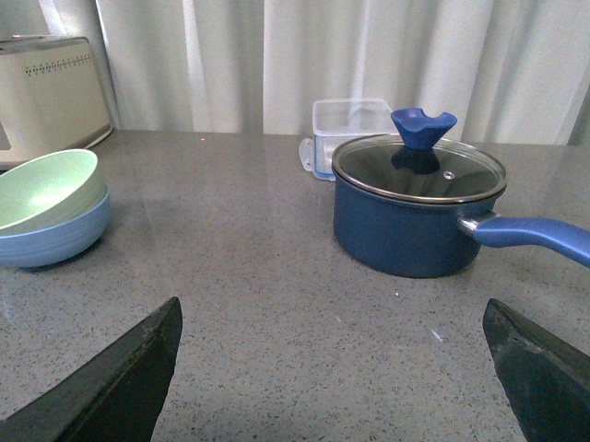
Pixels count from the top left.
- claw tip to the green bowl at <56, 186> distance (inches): 17
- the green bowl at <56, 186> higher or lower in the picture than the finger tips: higher
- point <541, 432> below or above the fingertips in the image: below
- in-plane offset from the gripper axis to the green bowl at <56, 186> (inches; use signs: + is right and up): -11, -4
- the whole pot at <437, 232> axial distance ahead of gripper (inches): 8
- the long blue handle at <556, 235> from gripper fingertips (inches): 9
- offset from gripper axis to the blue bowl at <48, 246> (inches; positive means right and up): -9, -5
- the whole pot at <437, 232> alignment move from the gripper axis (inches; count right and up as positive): 4, -4
